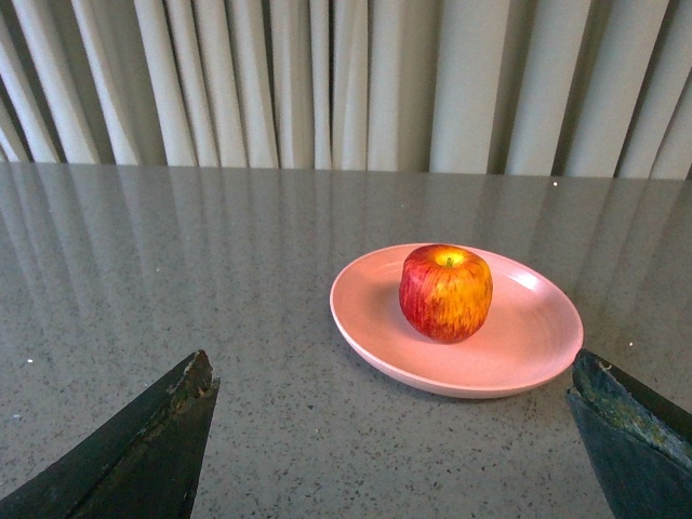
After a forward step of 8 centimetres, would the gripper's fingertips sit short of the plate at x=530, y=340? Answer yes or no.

yes

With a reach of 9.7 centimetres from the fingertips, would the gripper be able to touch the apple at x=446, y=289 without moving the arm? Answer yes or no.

no

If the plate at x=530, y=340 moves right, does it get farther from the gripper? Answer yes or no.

yes

